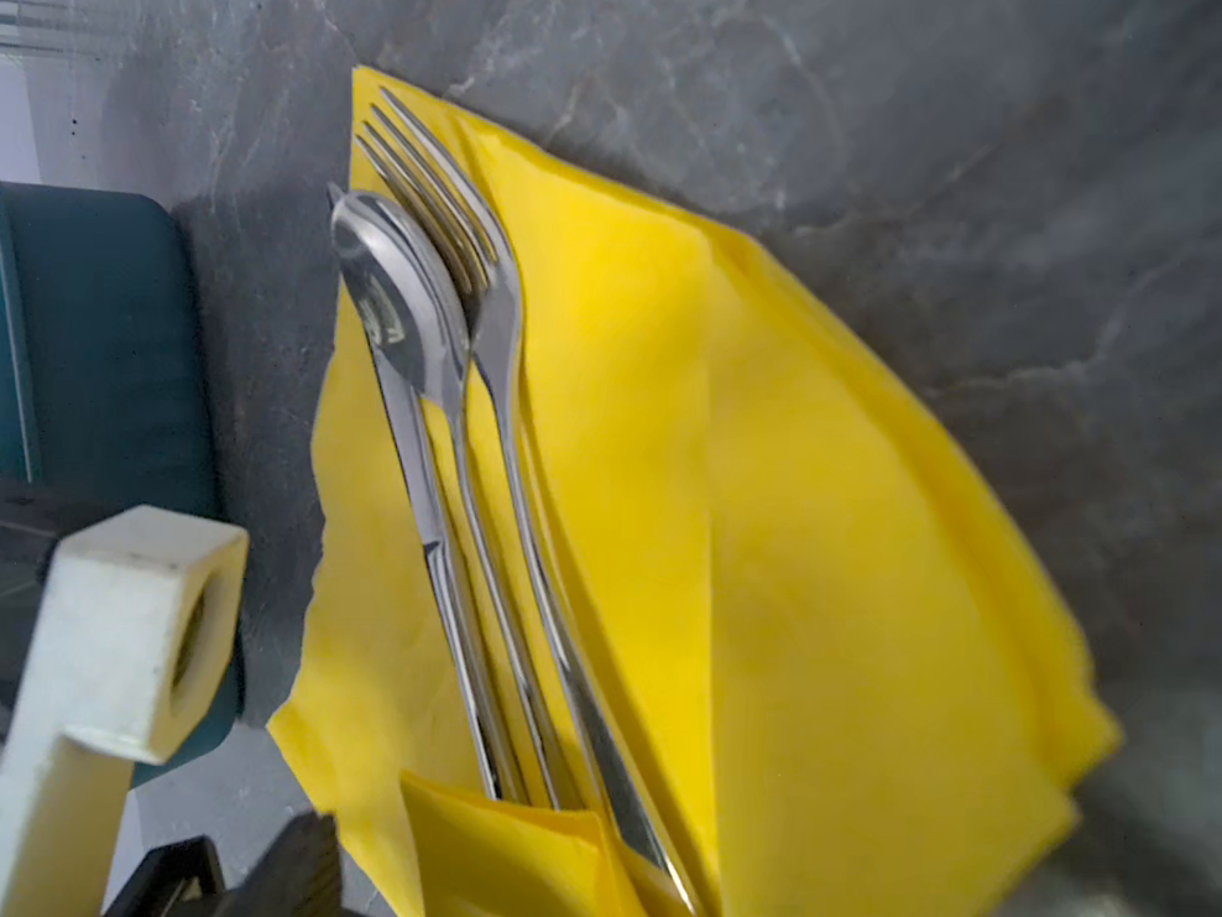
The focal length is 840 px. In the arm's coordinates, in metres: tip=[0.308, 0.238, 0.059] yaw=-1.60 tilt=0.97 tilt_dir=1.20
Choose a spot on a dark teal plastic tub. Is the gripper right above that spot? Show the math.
Dark teal plastic tub: pixel (88, 337)
Where the gripper would land: (785, 716)
Error right in the picture ≈ -0.266 m
Error up in the picture ≈ 0.027 m
Picture right, in the arm's axes = (cos(yaw), sin(yaw)) = (cos(-1.60), sin(-1.60)) = (-0.029, -1.000)
Picture up, in the arm's axes = (-sin(yaw), cos(yaw)) = (1.000, -0.029)
Move = error right × picture right + error up × picture up = -0.266 × (-0.029, -1.000) + 0.027 × (1.000, -0.029) = (0.035, 0.265) m
Target = tip + move = (0.308, 0.238) + (0.035, 0.265) = (0.343, 0.503) m
Length of the move = √(0.035² + 0.265²) = 0.267 m
Lined up (within 0.02 m)? 0.267 ≥ 0.02, so no
